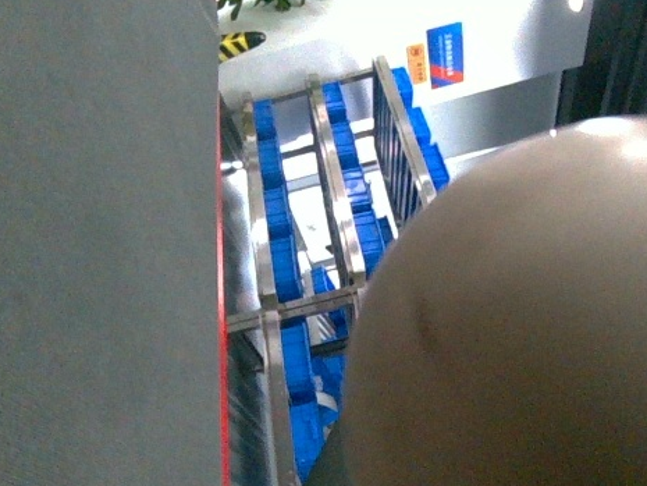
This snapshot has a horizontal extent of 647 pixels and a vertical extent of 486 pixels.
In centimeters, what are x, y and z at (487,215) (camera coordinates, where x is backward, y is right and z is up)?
(-6.8, 2.0, 0.3)

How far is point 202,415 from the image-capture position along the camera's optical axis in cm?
62.1

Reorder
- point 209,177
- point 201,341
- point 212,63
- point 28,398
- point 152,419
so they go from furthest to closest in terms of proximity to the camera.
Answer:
point 212,63 > point 209,177 > point 201,341 > point 152,419 > point 28,398

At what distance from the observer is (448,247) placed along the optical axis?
6.9 cm

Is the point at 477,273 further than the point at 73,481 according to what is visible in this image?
No

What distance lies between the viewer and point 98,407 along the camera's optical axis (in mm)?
426

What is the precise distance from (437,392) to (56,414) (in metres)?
0.378

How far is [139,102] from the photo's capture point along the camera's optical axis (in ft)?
2.291

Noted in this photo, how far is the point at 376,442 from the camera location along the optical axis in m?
0.070

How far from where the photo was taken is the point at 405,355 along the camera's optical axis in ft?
0.224

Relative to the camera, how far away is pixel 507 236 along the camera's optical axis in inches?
2.54

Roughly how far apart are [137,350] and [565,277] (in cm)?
50.5

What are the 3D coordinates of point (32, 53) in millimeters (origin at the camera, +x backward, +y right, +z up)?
(-479, -236, 155)

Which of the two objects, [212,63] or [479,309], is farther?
[212,63]

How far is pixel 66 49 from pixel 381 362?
1.855 ft

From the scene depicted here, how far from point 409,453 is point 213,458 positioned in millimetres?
605

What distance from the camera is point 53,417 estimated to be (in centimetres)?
37.4

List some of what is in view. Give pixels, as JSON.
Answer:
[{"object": "steel shelf", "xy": [329, 197]}]
